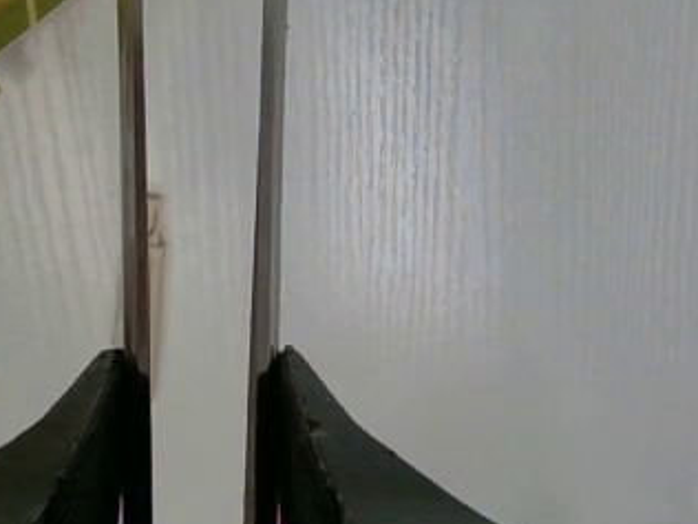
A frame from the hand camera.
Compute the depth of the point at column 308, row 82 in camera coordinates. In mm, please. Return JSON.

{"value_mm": 255}

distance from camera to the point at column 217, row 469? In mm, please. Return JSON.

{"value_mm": 292}

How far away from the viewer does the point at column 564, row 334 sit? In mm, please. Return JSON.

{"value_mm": 297}

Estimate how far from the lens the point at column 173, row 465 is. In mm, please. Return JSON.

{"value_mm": 289}

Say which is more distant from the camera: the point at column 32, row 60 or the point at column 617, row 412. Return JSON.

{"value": "point at column 617, row 412"}

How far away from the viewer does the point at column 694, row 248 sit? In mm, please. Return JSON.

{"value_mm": 295}

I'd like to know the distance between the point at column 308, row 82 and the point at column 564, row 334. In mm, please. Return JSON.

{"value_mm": 120}

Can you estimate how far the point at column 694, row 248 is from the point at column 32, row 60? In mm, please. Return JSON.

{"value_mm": 215}

